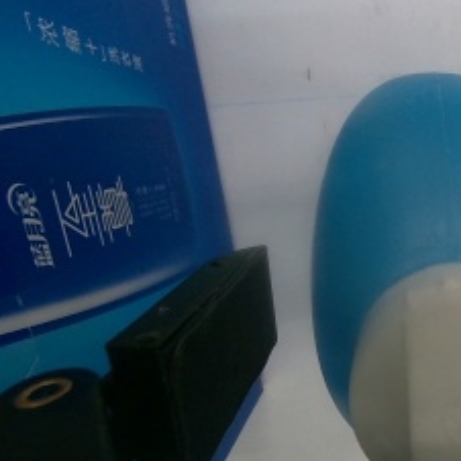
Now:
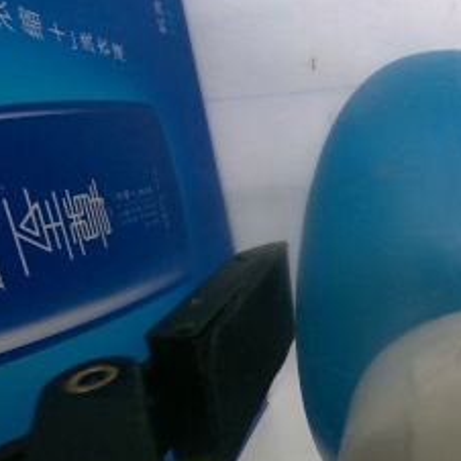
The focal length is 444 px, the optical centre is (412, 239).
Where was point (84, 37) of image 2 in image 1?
[112, 51]
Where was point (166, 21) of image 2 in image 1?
[175, 34]
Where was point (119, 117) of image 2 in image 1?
[138, 121]
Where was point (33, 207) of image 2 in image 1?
[74, 198]
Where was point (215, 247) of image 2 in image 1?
[216, 241]
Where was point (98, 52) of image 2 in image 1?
[122, 63]
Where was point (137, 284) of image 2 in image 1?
[154, 270]
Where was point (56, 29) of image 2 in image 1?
[90, 44]
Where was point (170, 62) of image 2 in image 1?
[179, 71]
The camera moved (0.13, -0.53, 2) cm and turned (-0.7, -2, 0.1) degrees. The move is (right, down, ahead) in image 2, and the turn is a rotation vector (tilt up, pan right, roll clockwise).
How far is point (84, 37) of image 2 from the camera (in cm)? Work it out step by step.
Match in image 1: (112, 51)
Lens distortion: small
Corrected for the turn = (112, 51) rotated by (0.7, 2, -0.1) degrees = (132, 49)
Parallax in x = 132 - 84 = 48 px
Pixels from centre = 132 - 412 = -280 px
Depth = (focal length * move right - pixels from centre * move ahead) / parallax = (444 * 0.13 - (-280) * 2) / 48 = (57.72 - (-560)) / 48 = 617.72 / 48 = 12.9 cm
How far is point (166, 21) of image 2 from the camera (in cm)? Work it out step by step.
Match in image 1: (175, 34)
Lens distortion: small
Corrected for the turn = (175, 34) rotated by (0.7, 2, -0.1) degrees = (193, 31)
Parallax in x = 193 - 166 = 27 px
Pixels from centre = 193 - 412 = -219 px
Depth = (focal length * move right - pixels from centre * move ahead) / parallax = (444 * 0.13 - (-219) * 2) / 27 = (57.72 - (-438)) / 27 = 495.72 / 27 = 18.4 cm
